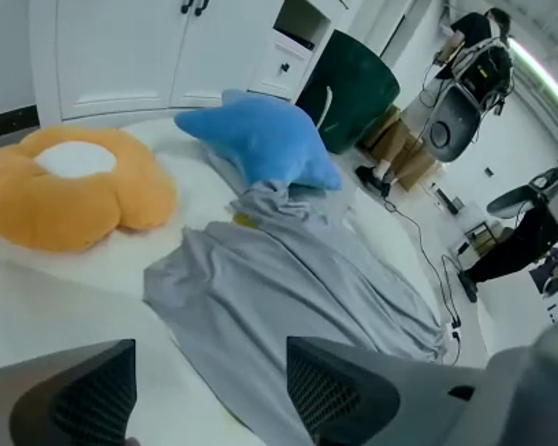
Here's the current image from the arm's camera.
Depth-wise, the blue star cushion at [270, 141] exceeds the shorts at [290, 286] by 11 cm.
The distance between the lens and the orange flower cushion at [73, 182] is 16 cm.
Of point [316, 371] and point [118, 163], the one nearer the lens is point [316, 371].
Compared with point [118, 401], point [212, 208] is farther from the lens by 30 cm.
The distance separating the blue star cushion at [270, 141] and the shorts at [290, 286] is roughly 25 cm.
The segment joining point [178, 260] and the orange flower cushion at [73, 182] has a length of 16 cm.
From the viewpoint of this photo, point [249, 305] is 23 cm away.
